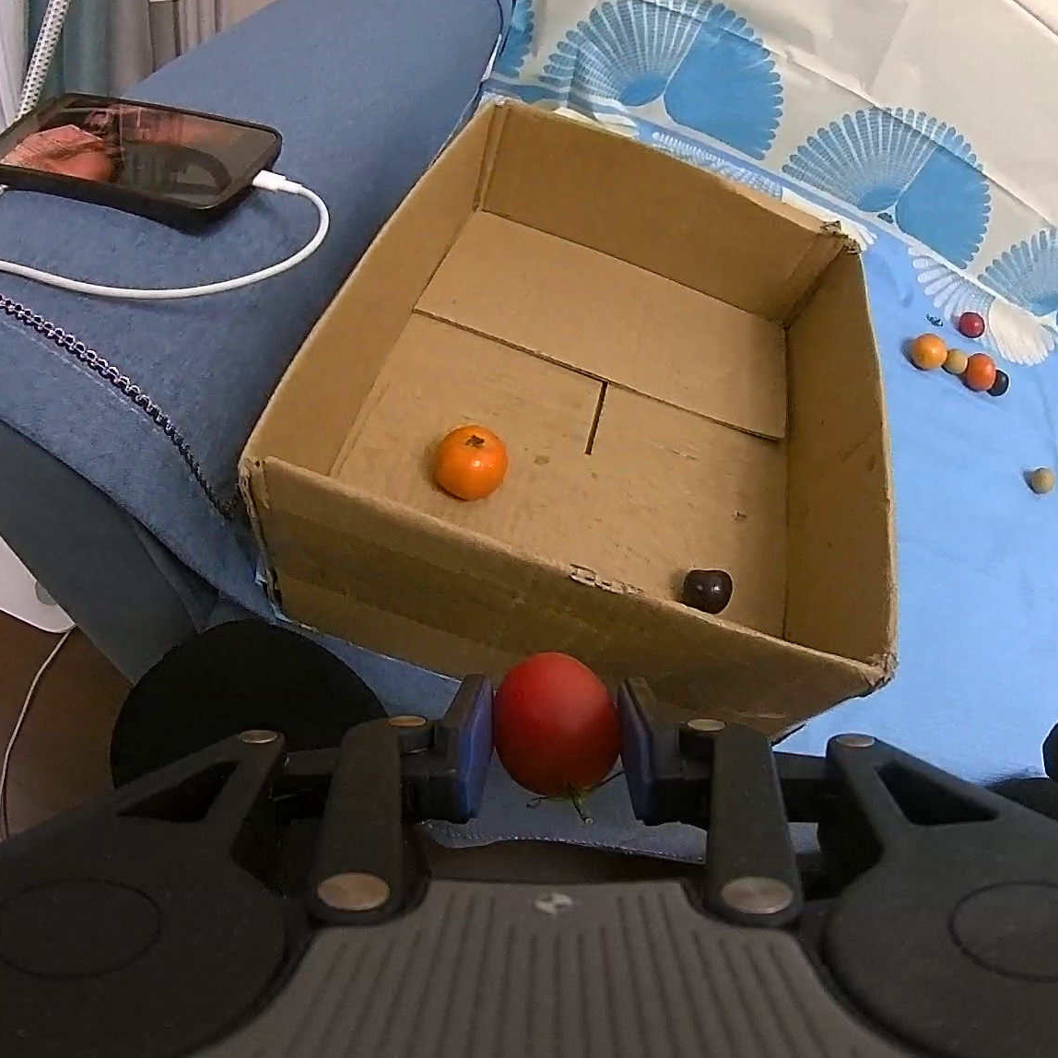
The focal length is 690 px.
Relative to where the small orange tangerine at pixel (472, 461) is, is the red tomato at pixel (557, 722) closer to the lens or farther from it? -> closer
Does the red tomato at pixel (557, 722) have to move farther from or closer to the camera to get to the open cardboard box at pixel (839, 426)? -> farther
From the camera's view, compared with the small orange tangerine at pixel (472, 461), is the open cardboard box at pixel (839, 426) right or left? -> right
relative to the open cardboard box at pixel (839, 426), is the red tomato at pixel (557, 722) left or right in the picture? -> left
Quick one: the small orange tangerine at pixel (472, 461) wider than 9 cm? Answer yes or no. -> No
